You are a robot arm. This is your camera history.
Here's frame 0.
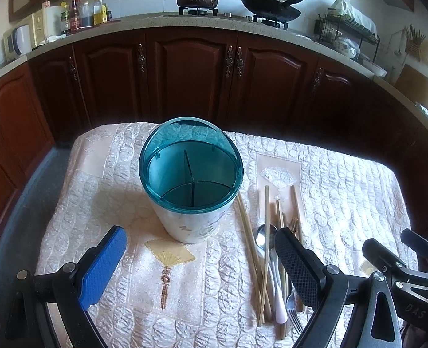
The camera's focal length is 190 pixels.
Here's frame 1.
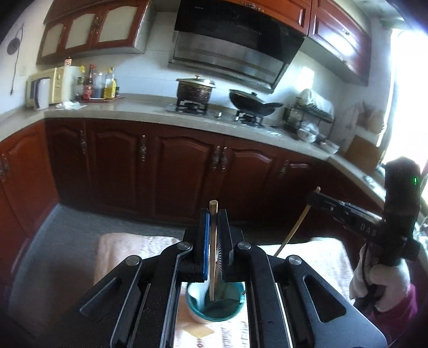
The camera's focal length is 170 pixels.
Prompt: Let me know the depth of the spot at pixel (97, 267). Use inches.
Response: 12.7 inches

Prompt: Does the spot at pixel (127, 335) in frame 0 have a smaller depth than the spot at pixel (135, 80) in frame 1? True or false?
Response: true

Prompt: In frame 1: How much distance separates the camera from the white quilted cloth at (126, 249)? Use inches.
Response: 14.4 inches

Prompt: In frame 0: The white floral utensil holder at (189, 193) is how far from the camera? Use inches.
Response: 9.2 inches

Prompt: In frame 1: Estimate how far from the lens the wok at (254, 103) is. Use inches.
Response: 36.6 inches

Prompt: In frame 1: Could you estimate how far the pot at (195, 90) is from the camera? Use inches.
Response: 34.3 inches

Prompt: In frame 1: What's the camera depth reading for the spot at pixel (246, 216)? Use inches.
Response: 46.5 inches

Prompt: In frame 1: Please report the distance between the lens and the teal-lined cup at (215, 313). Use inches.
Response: 10.0 inches

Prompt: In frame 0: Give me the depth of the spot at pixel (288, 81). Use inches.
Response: 29.9 inches

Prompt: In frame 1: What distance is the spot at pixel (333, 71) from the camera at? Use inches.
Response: 43.5 inches

